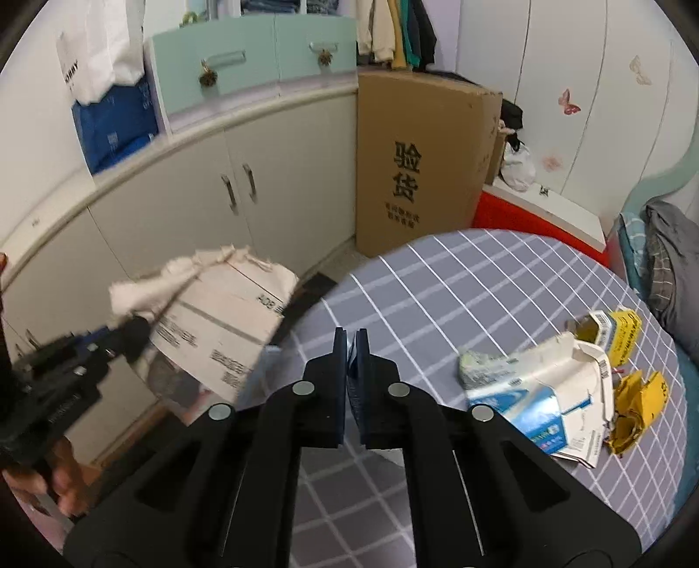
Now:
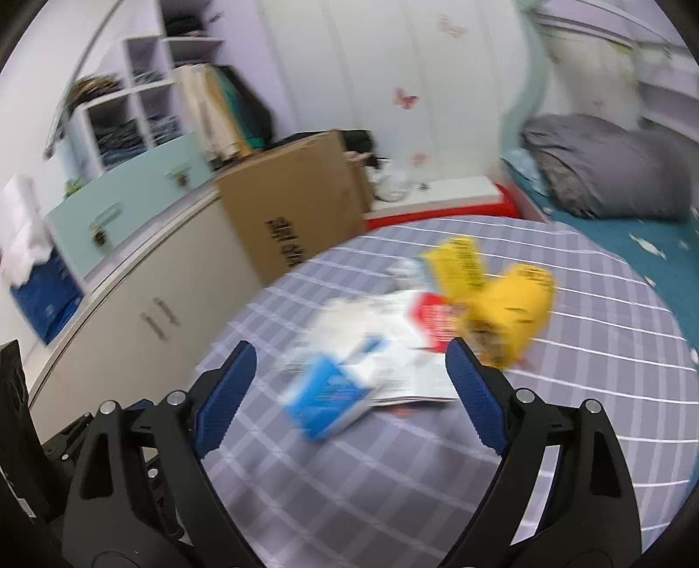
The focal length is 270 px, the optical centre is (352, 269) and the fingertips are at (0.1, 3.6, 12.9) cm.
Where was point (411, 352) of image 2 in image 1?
[601, 421]
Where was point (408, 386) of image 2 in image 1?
[583, 448]
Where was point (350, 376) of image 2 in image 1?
[565, 430]
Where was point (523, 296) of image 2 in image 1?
[657, 407]
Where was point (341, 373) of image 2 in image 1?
[562, 425]
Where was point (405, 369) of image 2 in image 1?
[588, 433]
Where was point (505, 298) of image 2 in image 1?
[651, 402]
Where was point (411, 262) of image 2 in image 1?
[608, 320]
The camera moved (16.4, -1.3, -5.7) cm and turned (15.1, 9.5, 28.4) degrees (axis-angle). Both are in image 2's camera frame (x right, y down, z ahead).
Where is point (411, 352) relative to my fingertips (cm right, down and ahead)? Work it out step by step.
Same point in image 1: (601, 421)
Lens distortion: too large to triangulate
Depth ≈ 18.0 cm
Right of the camera ≈ 4.2 cm
Down from the camera ≈ 5.8 cm
Offset = (right, down, depth) - fingertips = (4.2, 5.8, 18.0) - (0.1, 3.6, 12.9) = (4.1, 2.2, 5.1) cm
Would closing now pinch that exact spot? no
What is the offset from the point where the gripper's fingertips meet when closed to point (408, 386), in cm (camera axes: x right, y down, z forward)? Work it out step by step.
Same point in image 1: (583, 448)
Lens distortion: too large to triangulate
Depth ≈ 16.7 cm
Right of the camera ≈ 3.8 cm
Down from the camera ≈ 7.9 cm
Offset = (right, down, depth) - fingertips = (3.8, 7.9, 16.7) - (0.1, 3.6, 12.9) = (3.7, 4.3, 3.8) cm
Would closing now pinch that exact spot? no
